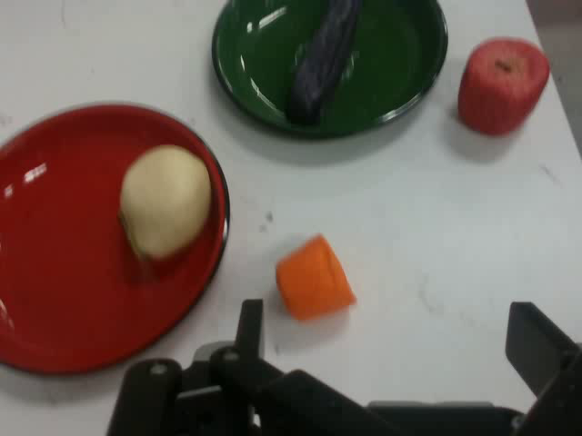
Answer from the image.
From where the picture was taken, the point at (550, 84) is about 522mm away.
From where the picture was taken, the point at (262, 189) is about 501mm away.
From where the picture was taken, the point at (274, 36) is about 569mm away.
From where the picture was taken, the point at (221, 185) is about 460mm away.
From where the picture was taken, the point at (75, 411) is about 433mm away.
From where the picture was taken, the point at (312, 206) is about 489mm away.
